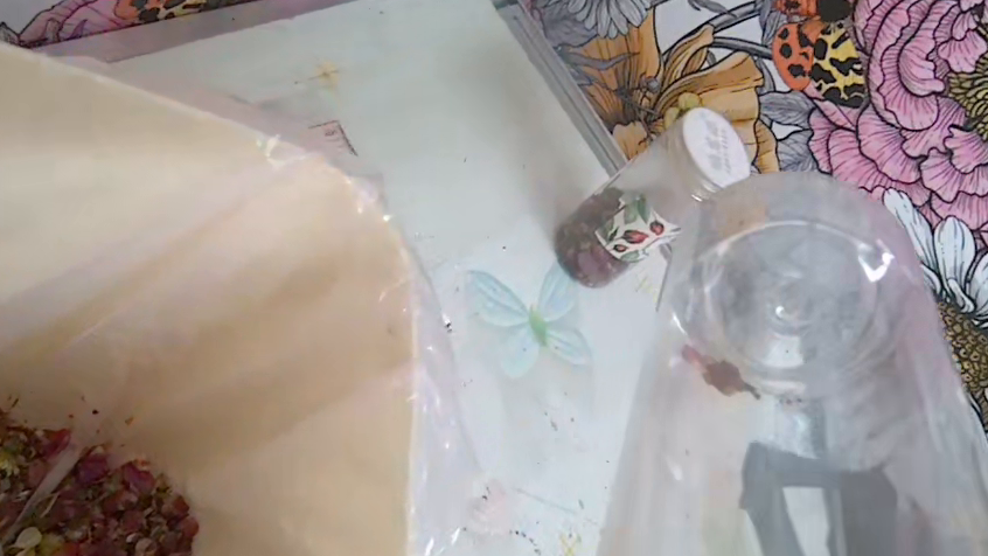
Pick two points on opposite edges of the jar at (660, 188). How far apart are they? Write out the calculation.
True size ≈ 17.8 cm
Endpoints: (564, 269), (734, 128)
Apparent size = √((734 − 564)² + (269 − 128)²) = 221 px
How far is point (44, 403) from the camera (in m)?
0.349
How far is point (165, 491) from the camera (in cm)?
39.0
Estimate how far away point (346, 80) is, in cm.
61.1
